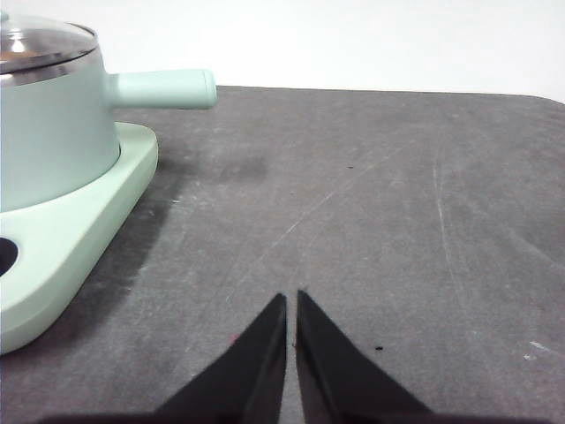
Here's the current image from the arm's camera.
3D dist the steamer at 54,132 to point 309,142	301 millimeters
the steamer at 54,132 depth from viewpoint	261 millimeters
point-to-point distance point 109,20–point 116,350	582 millimeters
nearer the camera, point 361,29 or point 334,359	Point 334,359
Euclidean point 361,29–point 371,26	15 millimeters
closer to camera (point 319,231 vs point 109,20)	Point 319,231
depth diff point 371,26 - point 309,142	114 millimeters
